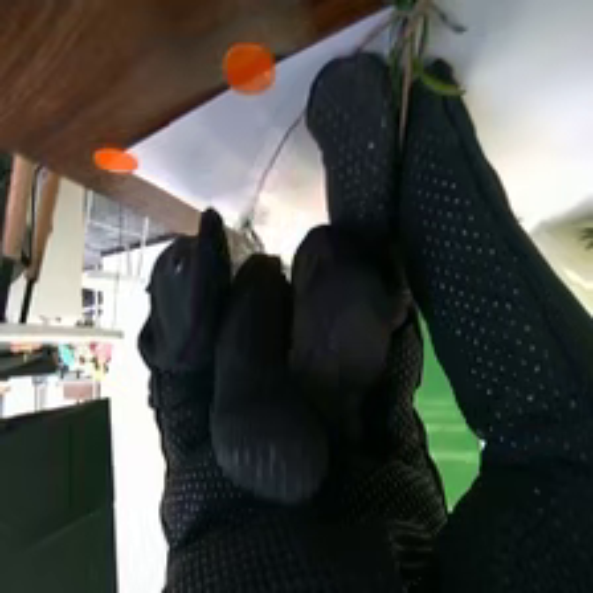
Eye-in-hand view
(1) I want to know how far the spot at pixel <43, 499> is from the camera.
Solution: Looks like 0.636 m.
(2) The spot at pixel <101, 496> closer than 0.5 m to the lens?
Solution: no
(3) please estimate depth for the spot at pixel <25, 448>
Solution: Depth: 0.621 m.
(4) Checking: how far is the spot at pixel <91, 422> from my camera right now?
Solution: Around 0.756 m.
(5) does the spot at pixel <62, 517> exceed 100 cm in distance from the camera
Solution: no
